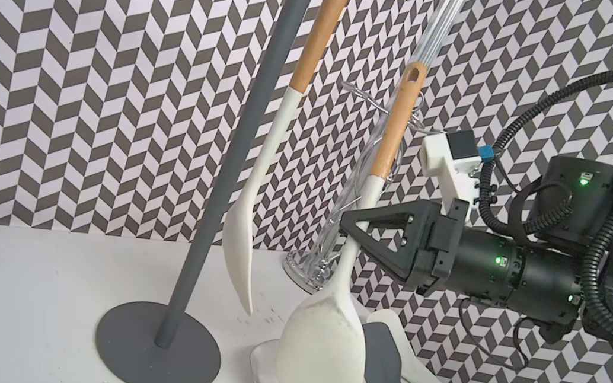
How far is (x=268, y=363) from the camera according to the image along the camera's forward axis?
1.433 ft

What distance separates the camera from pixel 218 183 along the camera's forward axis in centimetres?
37.4

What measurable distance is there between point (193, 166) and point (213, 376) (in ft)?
1.069

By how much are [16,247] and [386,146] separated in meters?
0.439

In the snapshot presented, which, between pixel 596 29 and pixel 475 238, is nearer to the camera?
pixel 475 238

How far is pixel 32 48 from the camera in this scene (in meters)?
0.422

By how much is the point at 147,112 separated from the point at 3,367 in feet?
1.119

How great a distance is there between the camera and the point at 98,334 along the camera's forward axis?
0.382 meters

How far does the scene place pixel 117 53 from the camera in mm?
485

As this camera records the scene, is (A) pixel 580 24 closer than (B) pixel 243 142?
No

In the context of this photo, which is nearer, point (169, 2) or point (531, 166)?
point (169, 2)

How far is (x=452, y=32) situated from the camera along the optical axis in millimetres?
861

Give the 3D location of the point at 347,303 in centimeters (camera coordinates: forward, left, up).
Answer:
(36.3, -3.6, -9.9)

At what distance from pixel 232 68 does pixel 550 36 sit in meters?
0.535

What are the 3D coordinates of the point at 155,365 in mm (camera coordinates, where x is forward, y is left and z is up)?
(380, 157, -171)

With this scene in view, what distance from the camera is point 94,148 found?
0.509 meters

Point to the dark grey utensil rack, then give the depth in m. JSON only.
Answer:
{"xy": [245, 142], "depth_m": 0.367}

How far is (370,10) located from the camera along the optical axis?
2.445ft
